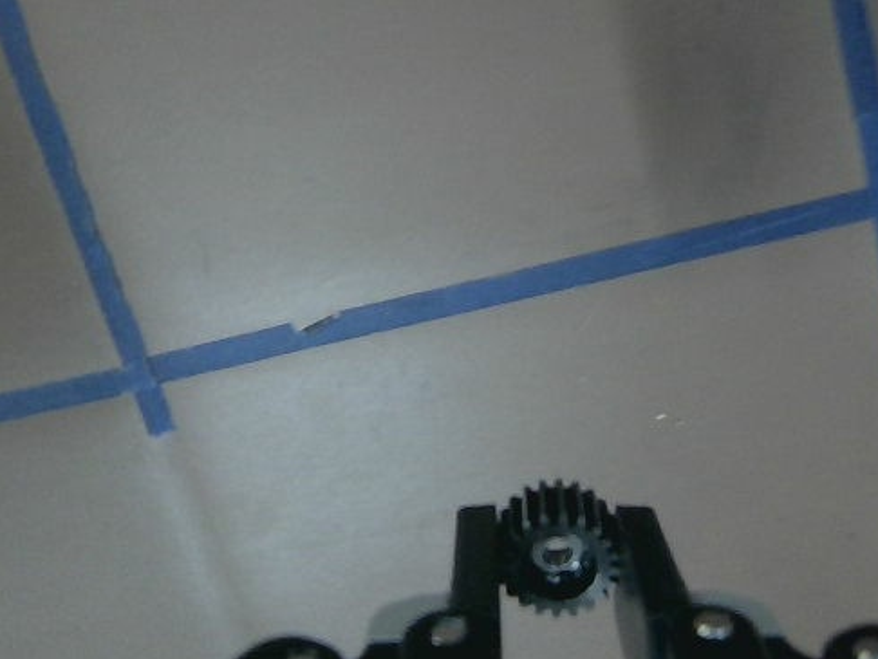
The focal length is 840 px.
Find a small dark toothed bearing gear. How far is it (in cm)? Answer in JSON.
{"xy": [559, 529], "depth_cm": 14.5}
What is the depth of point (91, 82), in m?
0.258
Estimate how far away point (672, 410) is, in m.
0.277
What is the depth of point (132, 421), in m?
0.285
